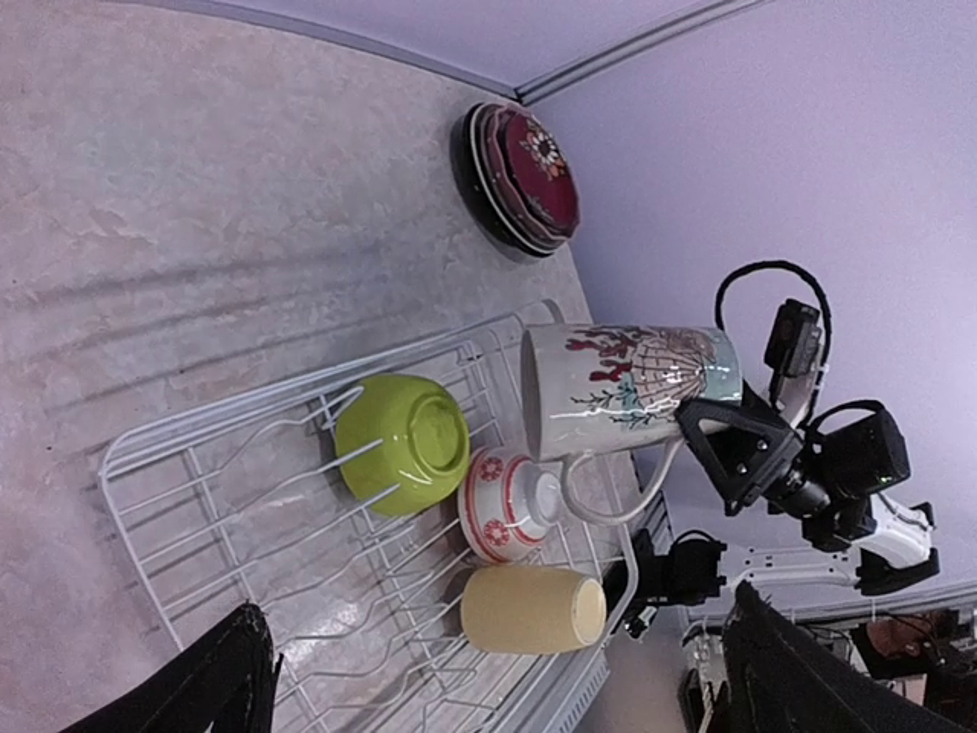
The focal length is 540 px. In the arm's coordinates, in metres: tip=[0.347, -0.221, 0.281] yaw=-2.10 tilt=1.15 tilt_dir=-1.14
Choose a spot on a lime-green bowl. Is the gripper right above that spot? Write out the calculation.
Lime-green bowl: at (408, 413)
Spot straight below the gripper: (128, 569)
Error right in the image ≈ 0.159 m
Error up in the image ≈ 0.123 m
Image right, in the arm's axes = (cos(yaw), sin(yaw)) = (cos(-2.10), sin(-2.10)) = (-0.505, -0.863)
Image up, in the arm's axes = (-sin(yaw), cos(yaw)) = (0.863, -0.505)
Move = error right × image right + error up × image up = 0.159 × (-0.505, -0.863) + 0.123 × (0.863, -0.505) = (0.026, -0.199) m
Goal = tip + move = (0.347, -0.221) + (0.026, -0.199) = (0.373, -0.420) m
Distance to move = √(0.026² + (-0.199)²) = 0.201 m
Lined up (within 0.02 m)? 0.201 ≥ 0.02, so no
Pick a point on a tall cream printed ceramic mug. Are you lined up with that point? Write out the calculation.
Tall cream printed ceramic mug: at (605, 388)
Spot straight below the gripper: (128, 569)
Error right in the image ≈ 0.195 m
Error up in the image ≈ 0.119 m
Image right, in the arm's axes = (cos(yaw), sin(yaw)) = (cos(-2.10), sin(-2.10)) = (-0.505, -0.863)
Image up, in the arm's axes = (-sin(yaw), cos(yaw)) = (0.863, -0.505)
Move = error right × image right + error up × image up = 0.195 × (-0.505, -0.863) + 0.119 × (0.863, -0.505) = (0.004, -0.228) m
Goal = tip + move = (0.347, -0.221) + (0.004, -0.228) = (0.351, -0.449) m
Distance to move = √(0.004² + (-0.228)²) = 0.228 m
Lined up (within 0.02 m)? 0.228 ≥ 0.02, so no
